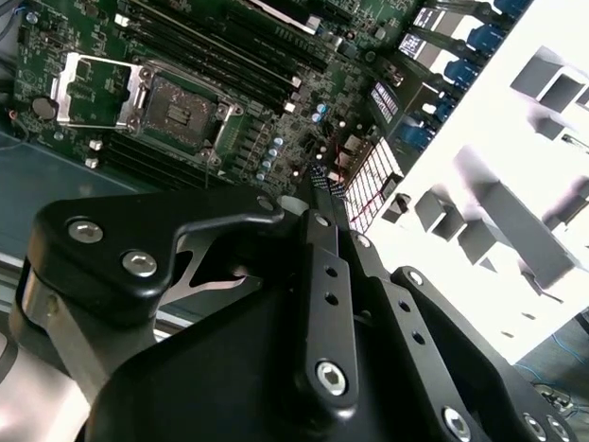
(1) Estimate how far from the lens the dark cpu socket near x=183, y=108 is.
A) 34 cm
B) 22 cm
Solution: A)
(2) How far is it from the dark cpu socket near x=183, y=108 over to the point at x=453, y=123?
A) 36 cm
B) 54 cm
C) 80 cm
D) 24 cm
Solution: D)
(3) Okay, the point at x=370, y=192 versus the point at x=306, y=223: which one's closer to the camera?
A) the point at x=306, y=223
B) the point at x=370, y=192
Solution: A)
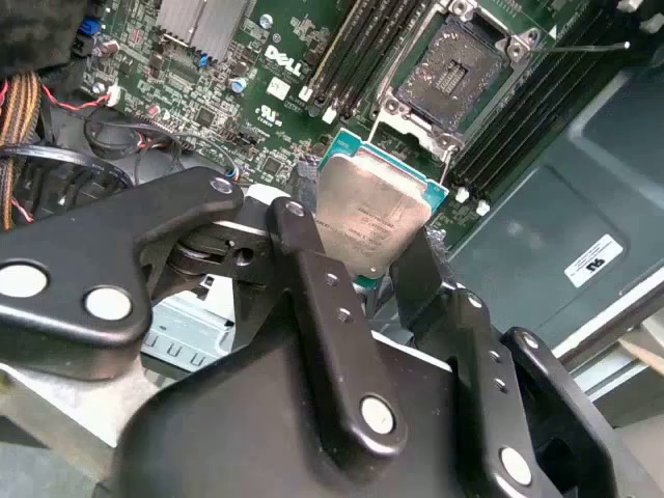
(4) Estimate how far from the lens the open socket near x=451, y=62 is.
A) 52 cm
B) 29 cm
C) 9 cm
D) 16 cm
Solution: B)
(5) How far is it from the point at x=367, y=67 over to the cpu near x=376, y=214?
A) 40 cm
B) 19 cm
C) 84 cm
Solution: B)
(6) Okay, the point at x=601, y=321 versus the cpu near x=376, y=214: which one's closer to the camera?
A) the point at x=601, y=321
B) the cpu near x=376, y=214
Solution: B)
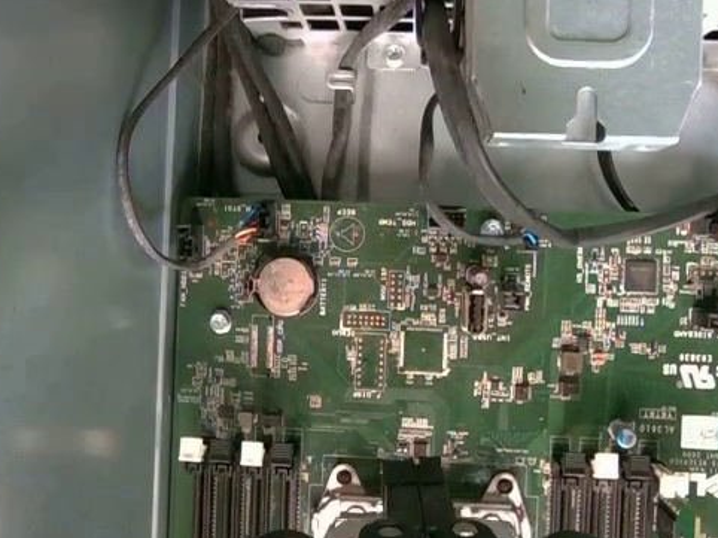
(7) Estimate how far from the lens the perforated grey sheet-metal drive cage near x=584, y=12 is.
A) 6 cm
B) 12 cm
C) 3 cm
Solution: B)
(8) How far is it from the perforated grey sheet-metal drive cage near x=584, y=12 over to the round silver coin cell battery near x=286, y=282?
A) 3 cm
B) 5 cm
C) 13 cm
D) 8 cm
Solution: C)
